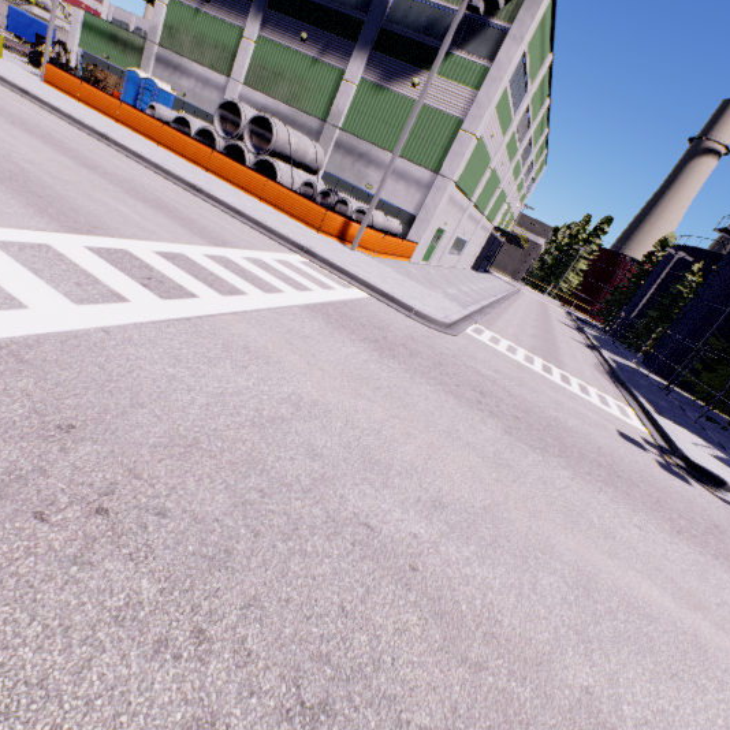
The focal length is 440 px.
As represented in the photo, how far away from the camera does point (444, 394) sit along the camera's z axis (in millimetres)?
8688

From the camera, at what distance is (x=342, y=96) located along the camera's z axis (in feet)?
87.5

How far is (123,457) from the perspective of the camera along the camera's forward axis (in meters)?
3.54

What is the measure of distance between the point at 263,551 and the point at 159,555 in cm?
78

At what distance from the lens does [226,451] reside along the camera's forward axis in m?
4.20

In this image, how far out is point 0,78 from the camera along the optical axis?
1837 centimetres

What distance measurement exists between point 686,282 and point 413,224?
38591 millimetres

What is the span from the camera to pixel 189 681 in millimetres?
2378

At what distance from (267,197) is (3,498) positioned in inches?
748

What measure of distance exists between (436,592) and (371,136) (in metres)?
27.8

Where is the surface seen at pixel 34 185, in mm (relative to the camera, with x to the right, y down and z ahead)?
(-6710, -3648, 8551)

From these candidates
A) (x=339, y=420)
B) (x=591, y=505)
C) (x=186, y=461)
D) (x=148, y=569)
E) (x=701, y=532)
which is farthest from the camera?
(x=701, y=532)

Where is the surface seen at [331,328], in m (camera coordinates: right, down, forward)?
(-0.72, -0.75, 9.08)

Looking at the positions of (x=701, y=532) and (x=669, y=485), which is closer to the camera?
(x=701, y=532)

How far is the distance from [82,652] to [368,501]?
279 cm

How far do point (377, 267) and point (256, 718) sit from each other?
663 inches

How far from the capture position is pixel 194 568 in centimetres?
298

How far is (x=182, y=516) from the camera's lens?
3312 mm

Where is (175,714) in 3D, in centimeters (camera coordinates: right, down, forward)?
(-99, 183, 222)

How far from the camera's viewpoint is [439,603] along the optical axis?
12.4 feet

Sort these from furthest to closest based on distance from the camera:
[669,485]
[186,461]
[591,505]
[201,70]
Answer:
[201,70] → [669,485] → [591,505] → [186,461]

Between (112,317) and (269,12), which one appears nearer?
(112,317)

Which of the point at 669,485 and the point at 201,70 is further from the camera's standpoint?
the point at 201,70
